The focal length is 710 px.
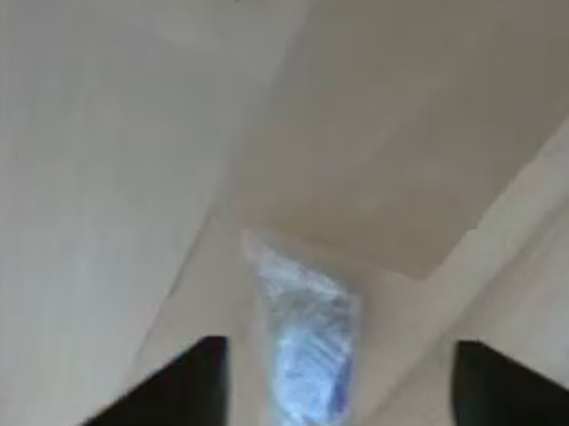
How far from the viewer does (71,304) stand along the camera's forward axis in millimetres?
162

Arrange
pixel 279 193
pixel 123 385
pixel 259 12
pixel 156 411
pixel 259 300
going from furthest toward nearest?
1. pixel 123 385
2. pixel 259 300
3. pixel 279 193
4. pixel 259 12
5. pixel 156 411

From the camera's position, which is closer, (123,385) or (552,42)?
(552,42)

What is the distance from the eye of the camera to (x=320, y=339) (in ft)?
0.50

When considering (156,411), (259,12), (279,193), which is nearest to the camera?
(156,411)

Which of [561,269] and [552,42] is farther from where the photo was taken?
[561,269]

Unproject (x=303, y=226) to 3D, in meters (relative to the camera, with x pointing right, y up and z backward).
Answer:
(0.004, -0.003, -0.141)

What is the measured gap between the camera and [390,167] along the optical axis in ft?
0.43

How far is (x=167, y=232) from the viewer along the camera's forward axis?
14.5 centimetres

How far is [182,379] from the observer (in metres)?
0.09

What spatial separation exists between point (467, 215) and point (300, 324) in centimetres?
4.2

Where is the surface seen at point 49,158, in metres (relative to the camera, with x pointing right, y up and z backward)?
(-0.044, 0.010, -0.133)

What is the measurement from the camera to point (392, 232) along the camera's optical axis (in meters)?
0.14

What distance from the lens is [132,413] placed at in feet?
0.25

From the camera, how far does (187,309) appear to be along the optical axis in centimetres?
16.0

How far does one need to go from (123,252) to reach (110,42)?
49 millimetres

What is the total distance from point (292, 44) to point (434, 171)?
0.118 feet

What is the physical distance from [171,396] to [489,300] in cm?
9.1

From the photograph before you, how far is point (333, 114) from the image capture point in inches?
4.84

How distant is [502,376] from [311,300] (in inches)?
2.57

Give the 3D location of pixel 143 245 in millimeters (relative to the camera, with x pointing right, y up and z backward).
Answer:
(-30, -7, -147)

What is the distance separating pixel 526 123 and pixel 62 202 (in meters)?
0.09

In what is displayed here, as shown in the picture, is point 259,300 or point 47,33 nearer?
point 47,33
